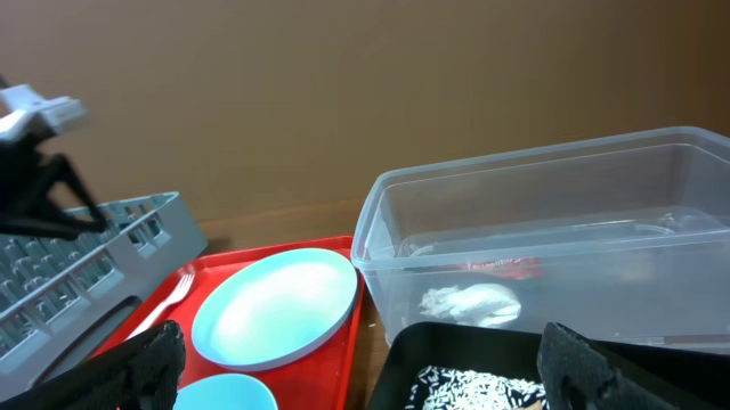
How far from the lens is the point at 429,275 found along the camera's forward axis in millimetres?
269

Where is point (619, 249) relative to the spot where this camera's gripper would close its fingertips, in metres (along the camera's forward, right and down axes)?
(0.134, 0.162, -0.006)

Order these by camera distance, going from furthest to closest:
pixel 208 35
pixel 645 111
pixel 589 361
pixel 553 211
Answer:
pixel 208 35 → pixel 645 111 → pixel 553 211 → pixel 589 361

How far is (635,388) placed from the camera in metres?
0.06

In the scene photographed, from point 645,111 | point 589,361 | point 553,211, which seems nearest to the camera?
point 589,361

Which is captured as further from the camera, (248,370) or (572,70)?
(572,70)

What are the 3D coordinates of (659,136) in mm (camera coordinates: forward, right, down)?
(349, 285, -65)

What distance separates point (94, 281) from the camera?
439 millimetres

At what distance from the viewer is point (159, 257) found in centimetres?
52.3

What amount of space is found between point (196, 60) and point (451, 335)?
0.56 meters

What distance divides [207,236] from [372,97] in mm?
377

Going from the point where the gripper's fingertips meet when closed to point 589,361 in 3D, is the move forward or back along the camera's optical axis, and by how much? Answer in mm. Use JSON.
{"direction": "back", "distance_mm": 20}

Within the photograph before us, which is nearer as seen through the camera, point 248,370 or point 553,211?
point 248,370

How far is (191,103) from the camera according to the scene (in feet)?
2.05

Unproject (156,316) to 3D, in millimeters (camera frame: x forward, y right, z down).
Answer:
(447, -249, 137)

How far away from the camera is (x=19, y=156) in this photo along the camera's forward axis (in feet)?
0.93

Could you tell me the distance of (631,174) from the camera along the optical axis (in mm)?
373

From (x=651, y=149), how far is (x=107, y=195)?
893mm

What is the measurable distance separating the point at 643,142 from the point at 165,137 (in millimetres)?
702

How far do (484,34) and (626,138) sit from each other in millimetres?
241

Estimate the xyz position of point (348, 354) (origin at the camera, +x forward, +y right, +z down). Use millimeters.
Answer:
(314, -11, 129)

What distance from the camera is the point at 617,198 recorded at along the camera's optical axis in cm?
39.0

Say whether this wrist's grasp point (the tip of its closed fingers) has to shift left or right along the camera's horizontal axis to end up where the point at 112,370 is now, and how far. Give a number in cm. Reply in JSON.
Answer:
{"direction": "left", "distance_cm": 4.6}

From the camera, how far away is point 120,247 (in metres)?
0.47

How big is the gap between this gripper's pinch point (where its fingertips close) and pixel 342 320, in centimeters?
26.9

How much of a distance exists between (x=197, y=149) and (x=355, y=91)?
0.31m

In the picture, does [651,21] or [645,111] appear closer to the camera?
[651,21]
